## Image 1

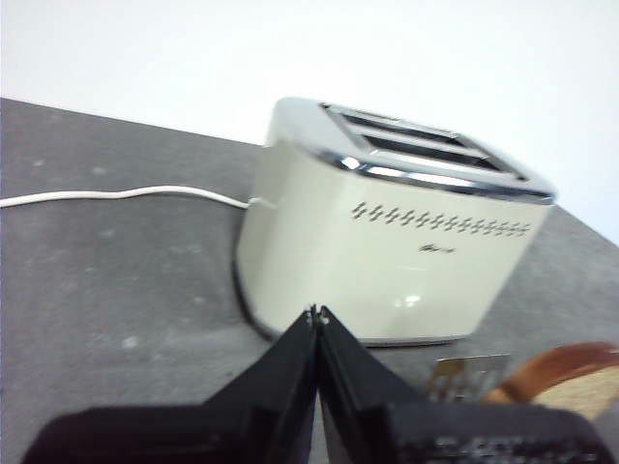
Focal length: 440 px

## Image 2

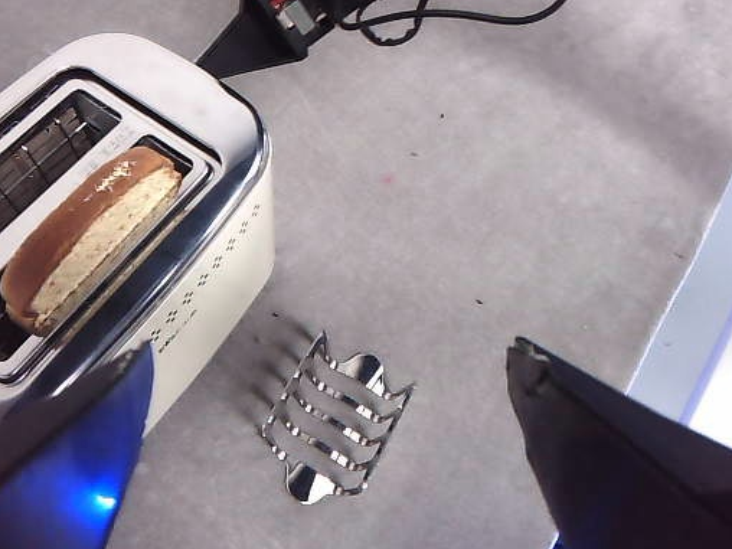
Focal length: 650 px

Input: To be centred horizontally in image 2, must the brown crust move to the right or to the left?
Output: right
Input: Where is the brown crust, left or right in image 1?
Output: right
